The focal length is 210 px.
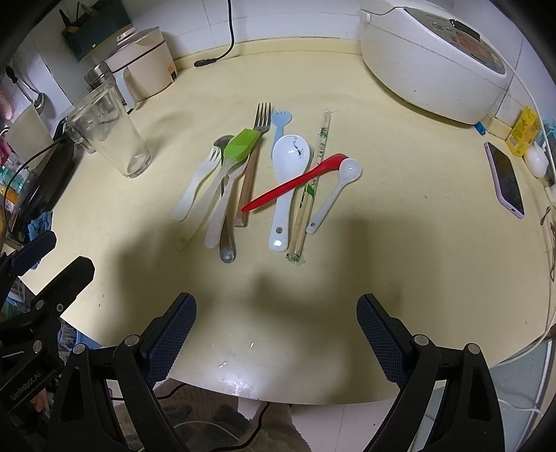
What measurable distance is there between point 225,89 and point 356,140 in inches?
11.51

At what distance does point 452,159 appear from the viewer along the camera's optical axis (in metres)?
0.221

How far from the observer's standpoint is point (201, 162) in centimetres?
26.6

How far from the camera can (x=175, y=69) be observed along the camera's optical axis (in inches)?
16.37

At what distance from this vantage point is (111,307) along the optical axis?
0.647 ft

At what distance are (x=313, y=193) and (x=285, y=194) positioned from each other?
0.030 m

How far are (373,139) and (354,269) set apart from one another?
183 mm

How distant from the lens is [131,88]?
1.124ft

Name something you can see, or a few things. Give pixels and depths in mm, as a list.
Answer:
- brush (239,143): 239 mm

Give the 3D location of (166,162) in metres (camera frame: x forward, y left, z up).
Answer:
(0.280, 0.165, 0.113)

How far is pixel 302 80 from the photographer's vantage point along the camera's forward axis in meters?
0.331

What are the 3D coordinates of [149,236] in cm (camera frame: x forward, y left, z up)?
(22.9, 15.3, 0.1)

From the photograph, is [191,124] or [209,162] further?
[191,124]

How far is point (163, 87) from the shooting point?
0.409 meters

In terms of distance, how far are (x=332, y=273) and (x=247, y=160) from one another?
0.160 metres

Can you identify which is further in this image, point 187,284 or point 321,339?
point 187,284

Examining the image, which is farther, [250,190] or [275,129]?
[275,129]

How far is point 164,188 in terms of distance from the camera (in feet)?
0.846
